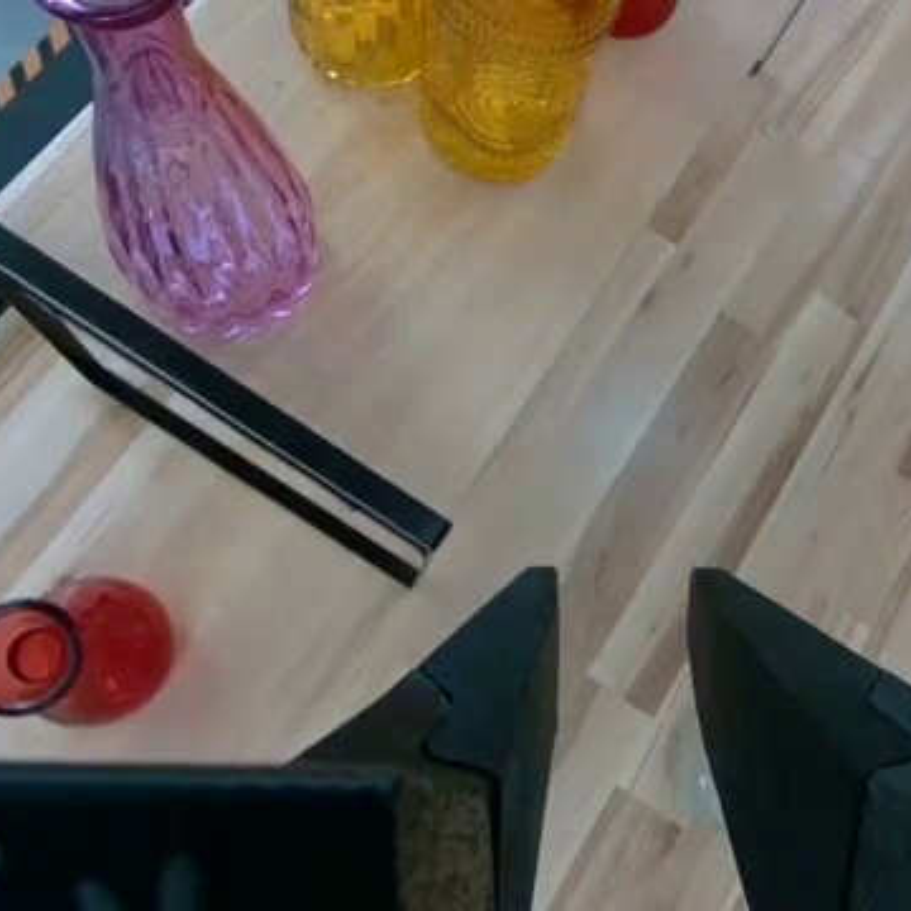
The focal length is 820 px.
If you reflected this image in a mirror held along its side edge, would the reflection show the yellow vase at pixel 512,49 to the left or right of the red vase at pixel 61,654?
left

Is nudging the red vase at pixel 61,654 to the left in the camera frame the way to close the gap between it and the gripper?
no

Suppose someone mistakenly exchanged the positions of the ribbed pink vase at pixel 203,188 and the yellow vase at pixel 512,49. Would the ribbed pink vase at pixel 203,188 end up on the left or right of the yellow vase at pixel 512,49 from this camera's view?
right

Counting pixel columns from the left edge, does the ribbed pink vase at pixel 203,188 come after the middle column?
no

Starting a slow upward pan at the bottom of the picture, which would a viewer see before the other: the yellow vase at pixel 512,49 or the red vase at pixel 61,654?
the red vase

